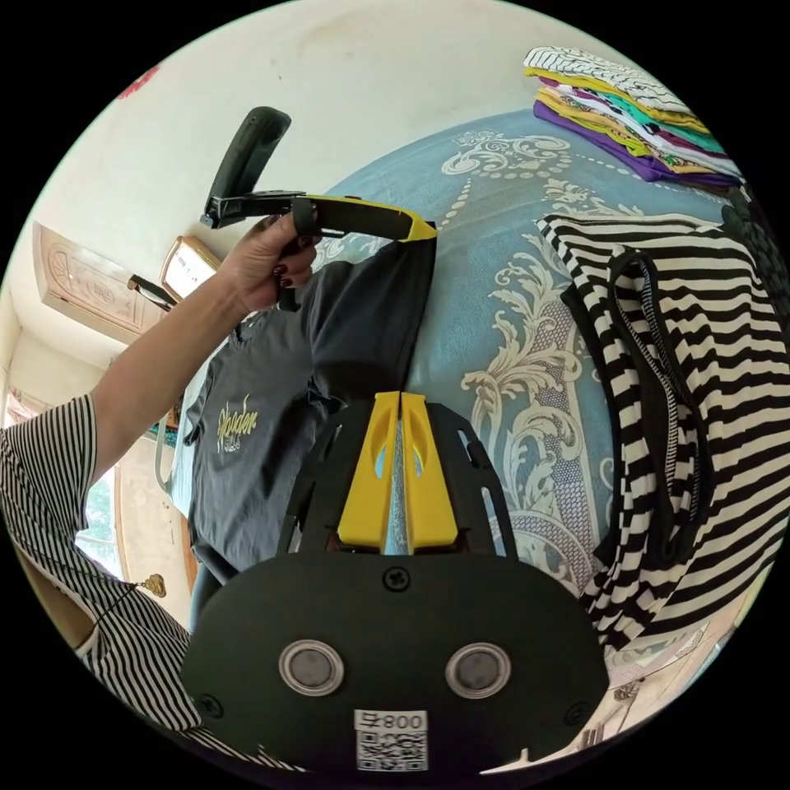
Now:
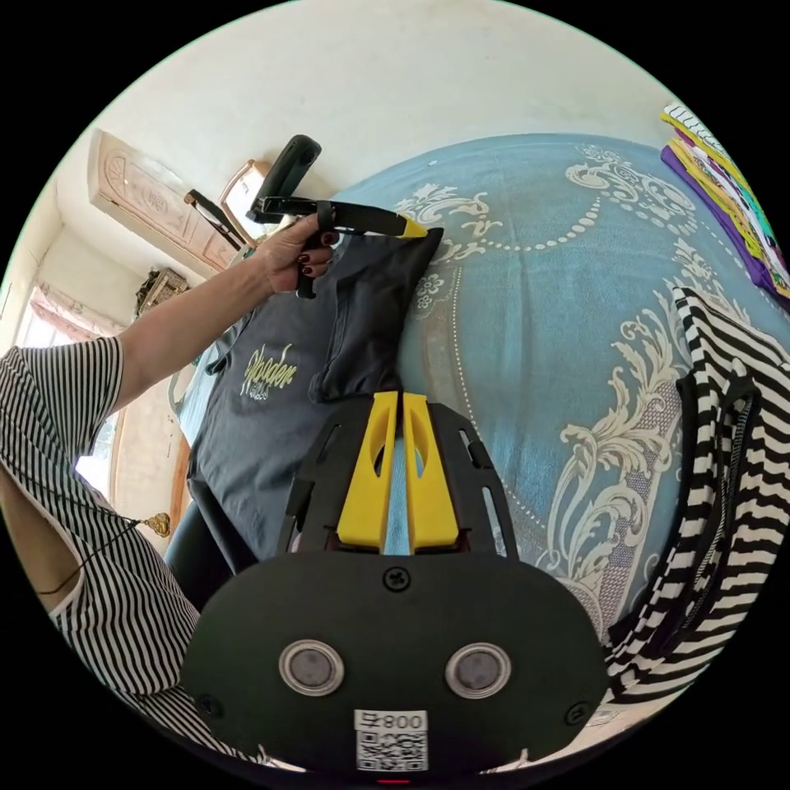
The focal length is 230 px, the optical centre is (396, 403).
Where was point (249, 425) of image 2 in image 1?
[230, 475]
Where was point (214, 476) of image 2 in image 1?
[212, 533]
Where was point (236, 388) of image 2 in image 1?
[213, 449]
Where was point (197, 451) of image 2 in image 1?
[193, 518]
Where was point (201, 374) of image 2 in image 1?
[181, 448]
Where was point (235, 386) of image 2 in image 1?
[212, 447]
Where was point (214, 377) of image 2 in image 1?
[192, 446]
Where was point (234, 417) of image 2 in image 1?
[216, 474]
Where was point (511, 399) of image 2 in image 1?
[414, 373]
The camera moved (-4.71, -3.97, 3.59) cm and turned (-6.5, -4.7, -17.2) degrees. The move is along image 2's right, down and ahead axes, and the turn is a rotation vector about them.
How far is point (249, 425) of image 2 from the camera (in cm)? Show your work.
In image 1: (230, 475)
Lens distortion: too large to triangulate
Depth by eye ≈ 35.8 cm
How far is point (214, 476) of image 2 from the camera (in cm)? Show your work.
In image 1: (212, 533)
Lens distortion: too large to triangulate
Depth by eye ≈ 38.3 cm
